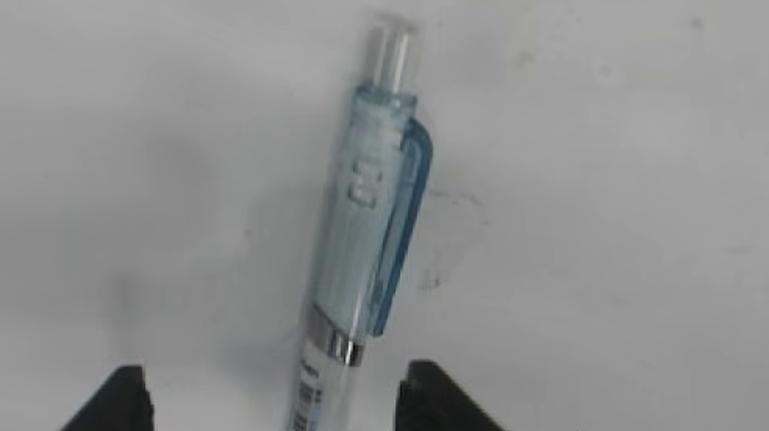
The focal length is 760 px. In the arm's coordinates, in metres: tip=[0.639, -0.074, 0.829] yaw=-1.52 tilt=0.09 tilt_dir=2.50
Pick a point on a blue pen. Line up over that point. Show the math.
Blue pen: at (338, 350)
Going straight down, the gripper lands at: (275, 271)
Gap right in the picture: about 0.012 m
Gap up in the picture: about -0.011 m
Picture right, in the arm's axes = (cos(yaw), sin(yaw)) = (cos(-1.52), sin(-1.52)) = (0.051, -0.999)
Picture up, in the arm's axes = (-sin(yaw), cos(yaw)) = (0.999, 0.051)
Move = gap right * picture right + gap up * picture up = 0.012 * (0.051, -0.999) + (-0.011) * (0.999, 0.051) = (-0.010, -0.013) m
New position = tip + move = (0.639, -0.074) + (-0.010, -0.013) = (0.629, -0.087) m
Length of the move = sqrt((-0.010)^2 + (-0.013)^2) = 0.016 m
Lined up before the move (within 0.02 m)? 0.016 < 0.02, so yes
